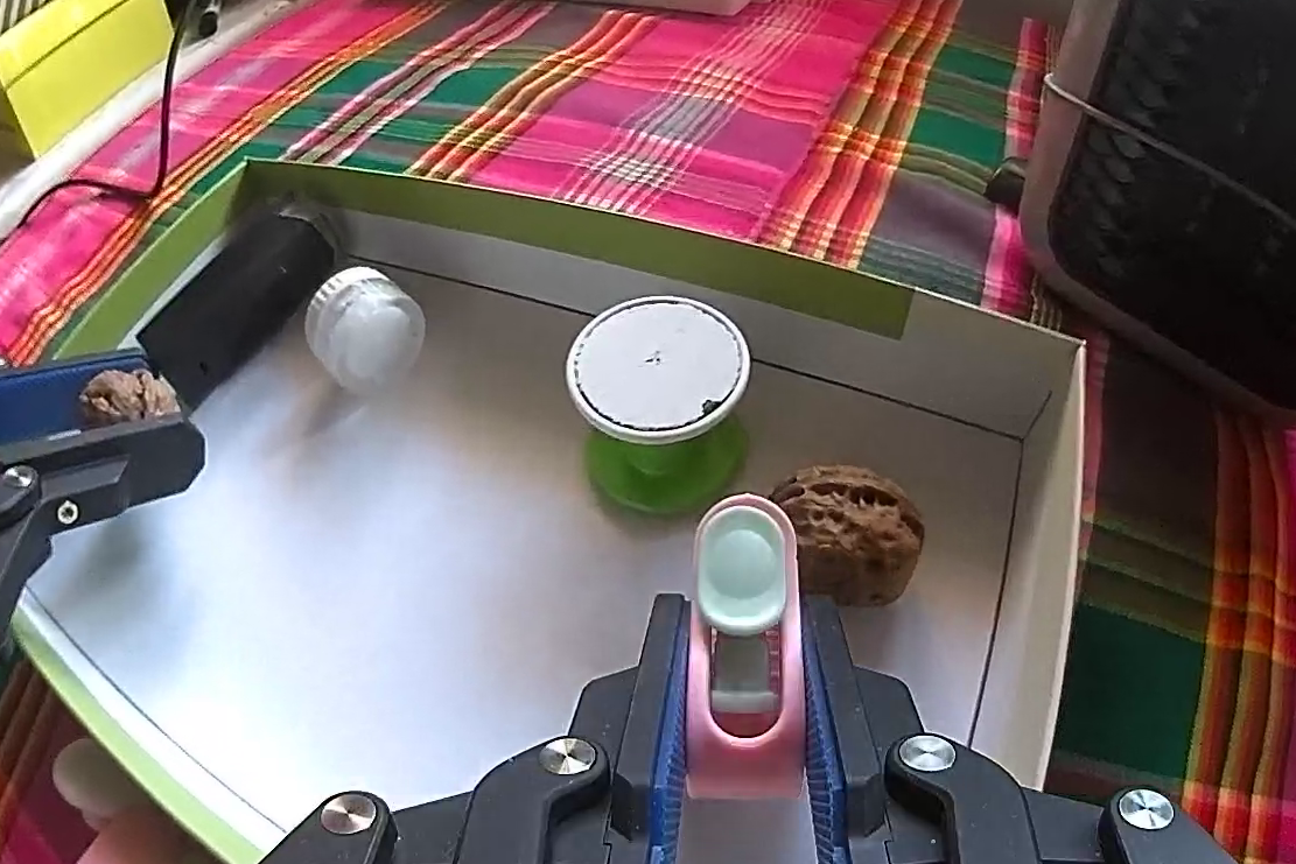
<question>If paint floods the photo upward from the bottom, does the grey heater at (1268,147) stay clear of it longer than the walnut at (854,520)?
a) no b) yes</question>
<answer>b</answer>
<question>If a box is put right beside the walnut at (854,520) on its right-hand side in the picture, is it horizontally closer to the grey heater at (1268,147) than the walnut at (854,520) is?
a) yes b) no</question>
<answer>a</answer>
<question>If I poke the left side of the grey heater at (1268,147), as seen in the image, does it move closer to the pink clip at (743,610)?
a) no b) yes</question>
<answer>a</answer>
